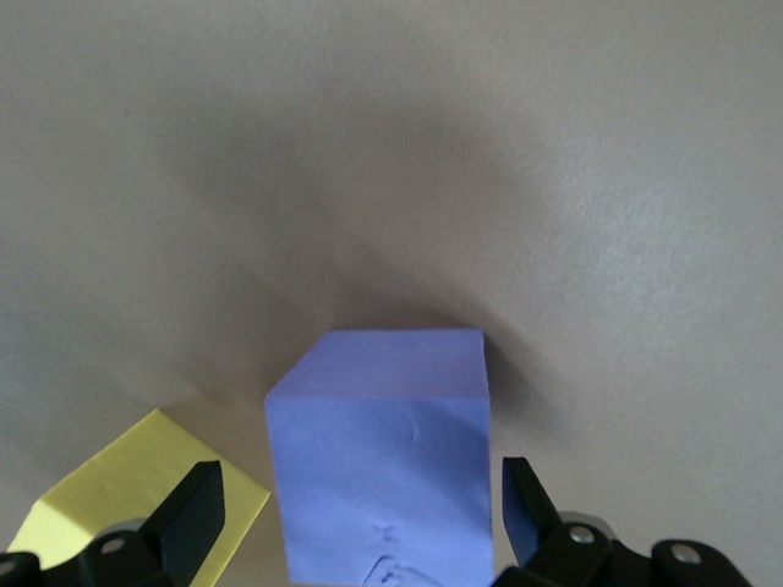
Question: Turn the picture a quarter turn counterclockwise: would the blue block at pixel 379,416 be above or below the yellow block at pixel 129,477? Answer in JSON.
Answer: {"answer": "above"}

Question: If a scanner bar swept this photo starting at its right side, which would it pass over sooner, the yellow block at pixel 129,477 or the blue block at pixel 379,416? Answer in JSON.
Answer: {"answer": "the blue block"}

